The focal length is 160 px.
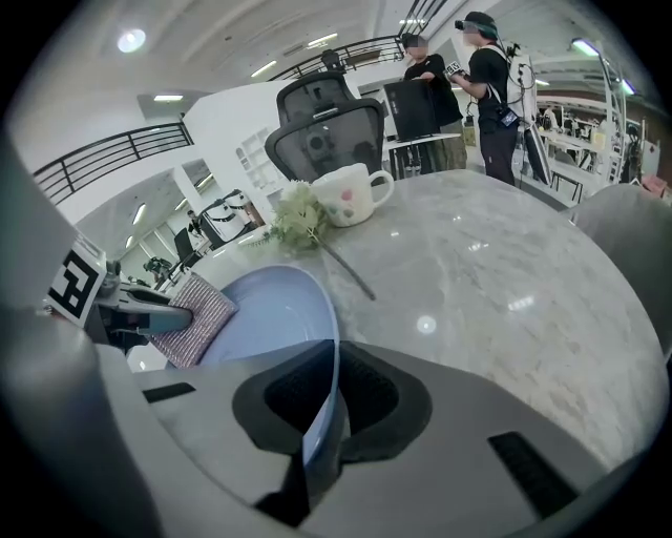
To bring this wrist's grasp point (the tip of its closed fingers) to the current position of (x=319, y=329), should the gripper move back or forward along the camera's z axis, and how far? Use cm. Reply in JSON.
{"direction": "forward", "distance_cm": 2.8}

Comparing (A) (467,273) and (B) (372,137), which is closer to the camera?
(A) (467,273)

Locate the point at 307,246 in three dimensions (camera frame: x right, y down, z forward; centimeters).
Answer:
(-5.1, -2.7, 25.8)

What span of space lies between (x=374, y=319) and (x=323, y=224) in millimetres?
181

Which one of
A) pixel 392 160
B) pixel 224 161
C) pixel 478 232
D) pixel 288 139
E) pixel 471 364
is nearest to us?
pixel 471 364

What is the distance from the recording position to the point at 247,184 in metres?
3.114

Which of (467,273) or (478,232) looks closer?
(467,273)

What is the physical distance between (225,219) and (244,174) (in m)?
1.122

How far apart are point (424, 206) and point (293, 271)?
23.3 centimetres

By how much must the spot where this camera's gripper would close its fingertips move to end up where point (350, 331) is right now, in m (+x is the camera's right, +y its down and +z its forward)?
(0.018, 0.009, 0.029)

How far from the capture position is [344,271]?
196 mm

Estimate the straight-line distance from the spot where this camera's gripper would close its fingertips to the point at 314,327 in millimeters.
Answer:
36

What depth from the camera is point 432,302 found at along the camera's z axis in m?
0.125

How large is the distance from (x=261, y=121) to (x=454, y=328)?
3.982m

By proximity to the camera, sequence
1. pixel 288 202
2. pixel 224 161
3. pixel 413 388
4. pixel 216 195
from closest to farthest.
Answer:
pixel 413 388 < pixel 288 202 < pixel 224 161 < pixel 216 195

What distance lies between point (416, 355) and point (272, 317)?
0.144m

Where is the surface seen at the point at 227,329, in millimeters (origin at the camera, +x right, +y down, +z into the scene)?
(-149, 90, 180)

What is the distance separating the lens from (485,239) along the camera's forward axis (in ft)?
0.478

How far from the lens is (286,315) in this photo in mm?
158

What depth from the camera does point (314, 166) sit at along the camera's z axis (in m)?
0.620

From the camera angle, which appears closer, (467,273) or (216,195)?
(467,273)

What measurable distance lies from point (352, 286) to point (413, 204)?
0.640ft

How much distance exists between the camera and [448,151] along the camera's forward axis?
1.090 meters

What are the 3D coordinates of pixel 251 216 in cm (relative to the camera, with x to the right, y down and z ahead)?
(-197.3, -103.8, 329.5)

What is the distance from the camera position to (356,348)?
0.096 m

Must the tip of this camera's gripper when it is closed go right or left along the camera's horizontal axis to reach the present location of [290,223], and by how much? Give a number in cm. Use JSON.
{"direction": "left", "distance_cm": 7.9}

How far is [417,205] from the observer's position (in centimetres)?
25.2
